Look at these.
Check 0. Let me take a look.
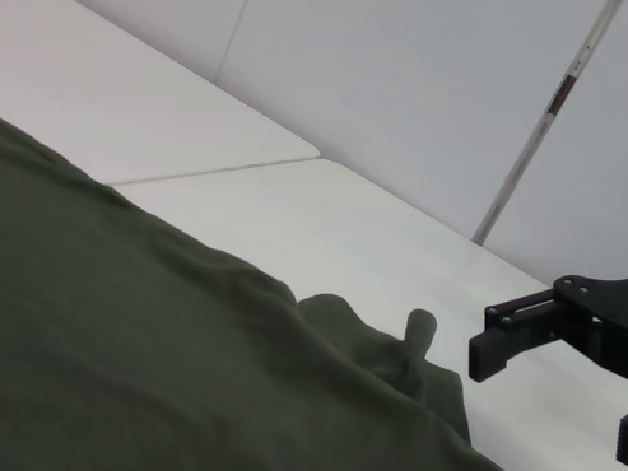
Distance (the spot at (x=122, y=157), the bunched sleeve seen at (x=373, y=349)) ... 0.27m.
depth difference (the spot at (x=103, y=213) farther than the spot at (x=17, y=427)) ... 0.20m.
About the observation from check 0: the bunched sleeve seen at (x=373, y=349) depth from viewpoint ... 0.52m.
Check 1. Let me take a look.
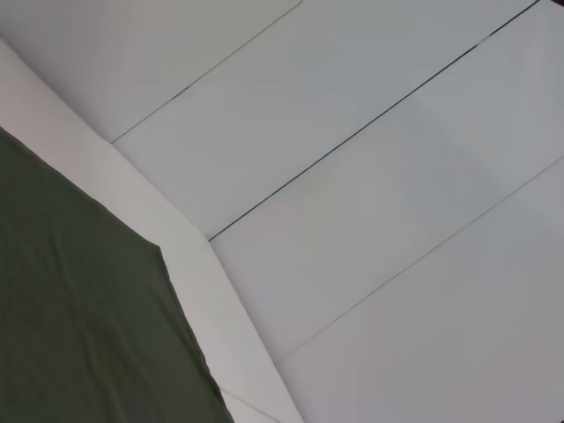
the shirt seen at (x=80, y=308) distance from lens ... 0.51m.
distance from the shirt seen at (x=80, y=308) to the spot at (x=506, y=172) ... 0.97m.
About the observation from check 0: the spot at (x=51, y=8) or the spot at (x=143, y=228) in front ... The spot at (x=143, y=228).
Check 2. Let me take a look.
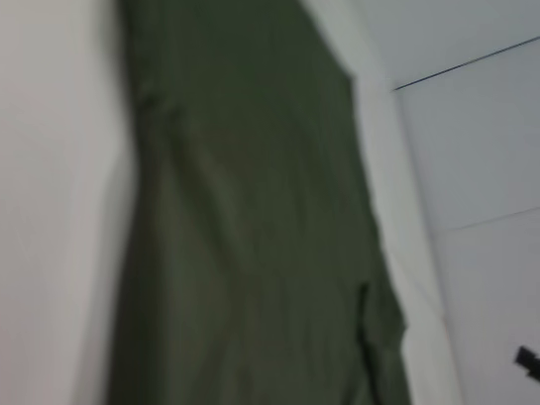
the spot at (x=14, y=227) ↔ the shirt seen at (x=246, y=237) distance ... 0.20m.
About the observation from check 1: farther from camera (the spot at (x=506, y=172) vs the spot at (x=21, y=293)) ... The spot at (x=506, y=172).
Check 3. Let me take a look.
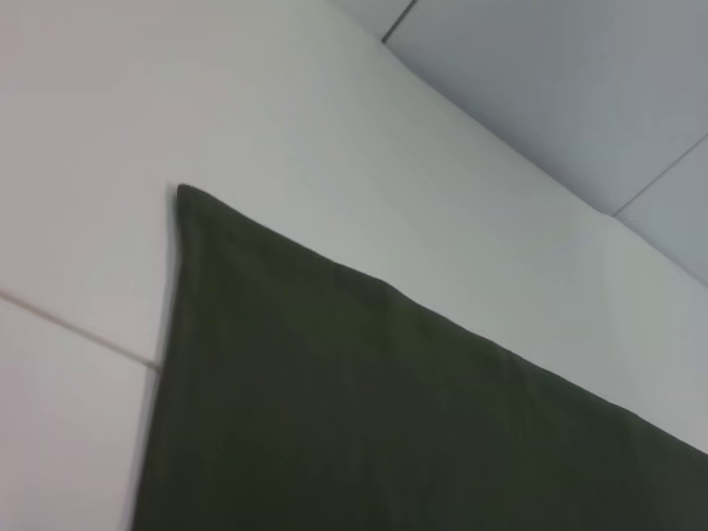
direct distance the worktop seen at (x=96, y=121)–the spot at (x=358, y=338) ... 0.18m.
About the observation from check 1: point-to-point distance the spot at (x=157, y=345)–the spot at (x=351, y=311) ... 0.61m.
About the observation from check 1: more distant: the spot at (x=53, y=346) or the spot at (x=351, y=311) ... The spot at (x=351, y=311).
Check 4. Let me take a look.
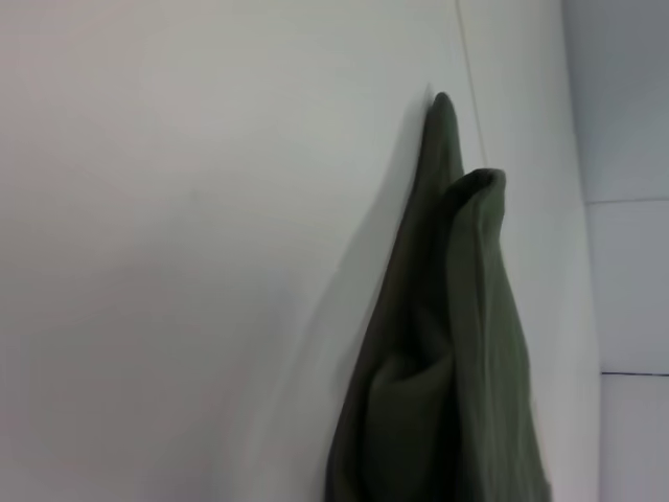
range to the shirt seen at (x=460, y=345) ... 0.22m.
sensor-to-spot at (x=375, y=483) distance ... 0.20m.
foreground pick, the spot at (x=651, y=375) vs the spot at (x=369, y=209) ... The spot at (x=369, y=209).
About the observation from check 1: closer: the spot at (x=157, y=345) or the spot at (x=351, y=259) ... The spot at (x=157, y=345).
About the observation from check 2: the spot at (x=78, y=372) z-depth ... 0.23m.
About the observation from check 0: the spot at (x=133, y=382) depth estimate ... 0.39m.
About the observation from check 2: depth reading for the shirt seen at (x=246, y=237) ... 0.41m.
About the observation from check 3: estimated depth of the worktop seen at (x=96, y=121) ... 0.40m.
